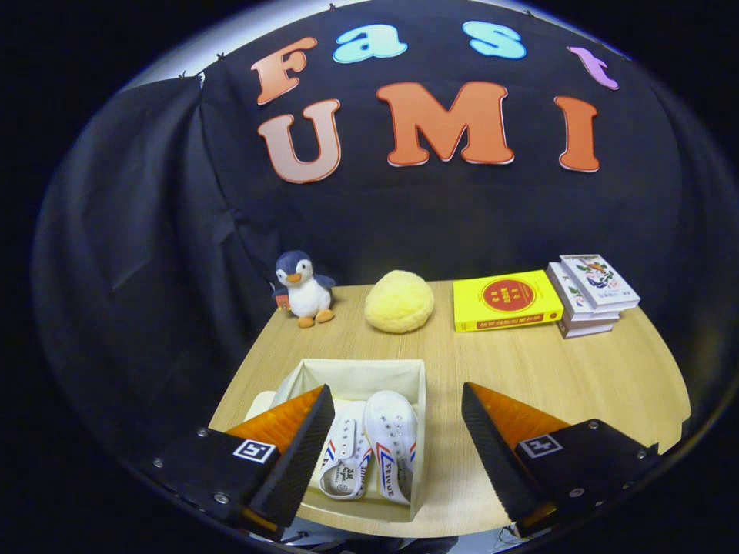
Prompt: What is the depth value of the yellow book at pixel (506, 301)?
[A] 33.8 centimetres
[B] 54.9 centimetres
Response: [B] 54.9 centimetres

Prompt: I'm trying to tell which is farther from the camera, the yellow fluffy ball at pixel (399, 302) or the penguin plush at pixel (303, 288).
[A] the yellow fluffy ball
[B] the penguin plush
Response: [B] the penguin plush

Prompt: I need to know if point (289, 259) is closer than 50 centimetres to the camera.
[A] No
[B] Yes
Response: [A] No

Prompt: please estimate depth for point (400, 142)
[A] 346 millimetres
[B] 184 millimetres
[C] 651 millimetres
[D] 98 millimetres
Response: [C] 651 millimetres

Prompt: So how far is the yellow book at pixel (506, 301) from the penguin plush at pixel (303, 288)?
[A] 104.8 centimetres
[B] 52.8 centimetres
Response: [B] 52.8 centimetres

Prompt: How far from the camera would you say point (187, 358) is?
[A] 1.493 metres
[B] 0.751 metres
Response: [B] 0.751 metres

